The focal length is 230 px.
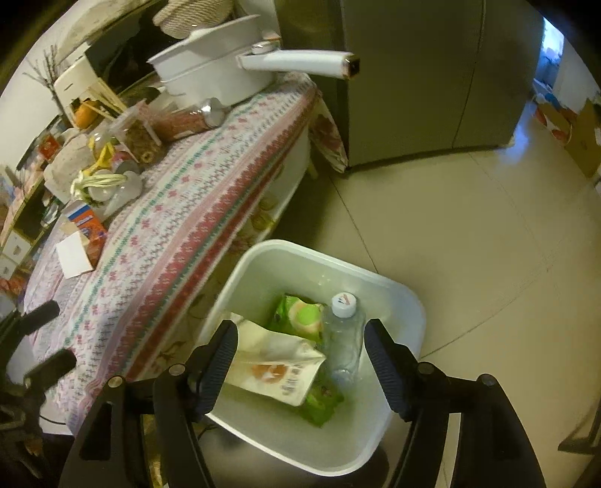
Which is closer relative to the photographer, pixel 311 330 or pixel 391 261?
pixel 311 330

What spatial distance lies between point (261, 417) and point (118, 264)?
275 mm

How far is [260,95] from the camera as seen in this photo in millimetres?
357

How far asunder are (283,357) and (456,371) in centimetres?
41.5

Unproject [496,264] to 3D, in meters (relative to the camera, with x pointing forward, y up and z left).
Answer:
(0.477, 0.000, -0.544)

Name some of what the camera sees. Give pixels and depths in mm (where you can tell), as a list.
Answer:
- clear plastic bottle (344, 338)
- white bin (409, 300): 222 mm
- white snack pouch (274, 364): 266 mm

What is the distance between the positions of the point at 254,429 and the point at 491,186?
93.9cm

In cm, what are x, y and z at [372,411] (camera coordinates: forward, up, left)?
(21.0, -16.3, -7.8)

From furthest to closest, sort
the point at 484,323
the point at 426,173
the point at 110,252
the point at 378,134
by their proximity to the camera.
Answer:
the point at 426,173 > the point at 378,134 > the point at 484,323 > the point at 110,252

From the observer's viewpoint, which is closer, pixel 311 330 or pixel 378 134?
pixel 311 330

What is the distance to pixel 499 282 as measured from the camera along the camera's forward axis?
45.8 cm

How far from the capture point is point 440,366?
413 millimetres

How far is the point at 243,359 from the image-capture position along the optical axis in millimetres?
265

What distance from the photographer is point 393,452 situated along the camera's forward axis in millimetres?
349

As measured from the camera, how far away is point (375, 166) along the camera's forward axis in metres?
0.650

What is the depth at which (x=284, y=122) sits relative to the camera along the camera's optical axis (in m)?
0.306

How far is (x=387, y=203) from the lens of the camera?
0.590 metres

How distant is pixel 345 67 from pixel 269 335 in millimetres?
348
